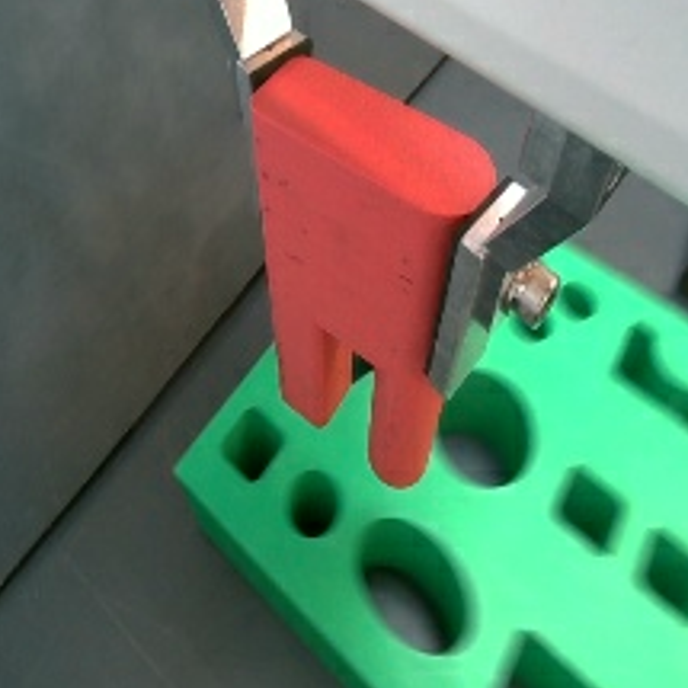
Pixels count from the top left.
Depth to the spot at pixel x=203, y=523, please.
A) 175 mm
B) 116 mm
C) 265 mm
C
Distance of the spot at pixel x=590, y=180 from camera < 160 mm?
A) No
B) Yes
B
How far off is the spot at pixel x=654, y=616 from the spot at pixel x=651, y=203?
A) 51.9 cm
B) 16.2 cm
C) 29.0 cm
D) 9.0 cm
C
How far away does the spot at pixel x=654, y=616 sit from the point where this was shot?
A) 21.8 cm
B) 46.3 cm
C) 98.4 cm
A
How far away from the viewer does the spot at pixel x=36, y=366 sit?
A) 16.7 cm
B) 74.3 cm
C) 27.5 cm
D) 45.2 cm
C
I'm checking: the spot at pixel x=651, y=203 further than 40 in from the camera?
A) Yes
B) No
B
